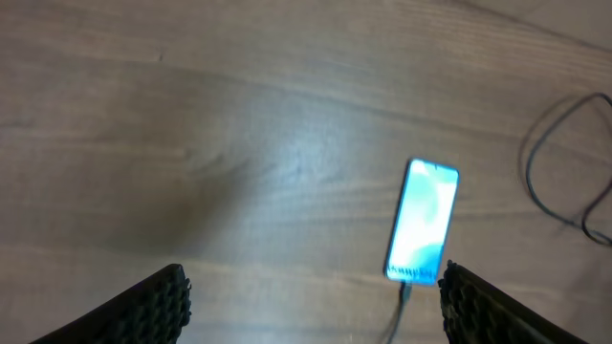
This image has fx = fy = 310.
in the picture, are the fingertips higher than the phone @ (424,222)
No.

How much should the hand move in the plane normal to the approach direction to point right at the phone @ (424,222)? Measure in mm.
Shift 153 mm to the right and 164 mm down.

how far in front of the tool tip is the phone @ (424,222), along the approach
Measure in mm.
Estimated 264 mm.

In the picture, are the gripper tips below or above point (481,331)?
In the picture, the gripper tips are above point (481,331).

